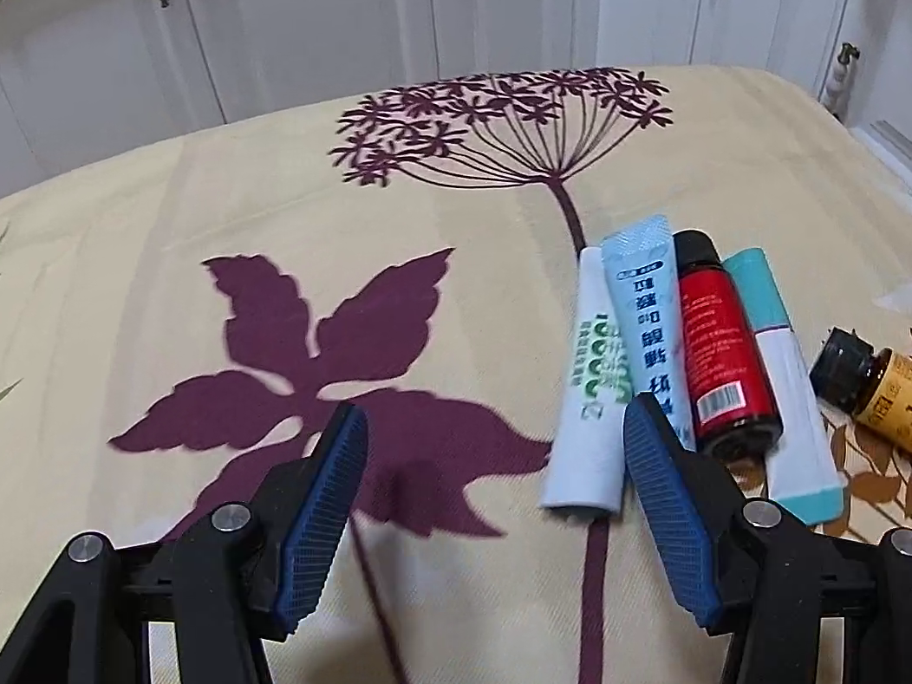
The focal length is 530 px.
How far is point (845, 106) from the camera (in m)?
0.52
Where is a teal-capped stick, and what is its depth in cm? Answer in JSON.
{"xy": [749, 270], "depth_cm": 15.9}
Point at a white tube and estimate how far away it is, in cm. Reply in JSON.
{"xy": [585, 473], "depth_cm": 11.7}
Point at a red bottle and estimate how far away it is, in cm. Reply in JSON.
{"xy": [726, 375], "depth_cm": 12.5}
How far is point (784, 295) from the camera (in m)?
0.17
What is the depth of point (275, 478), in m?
0.09
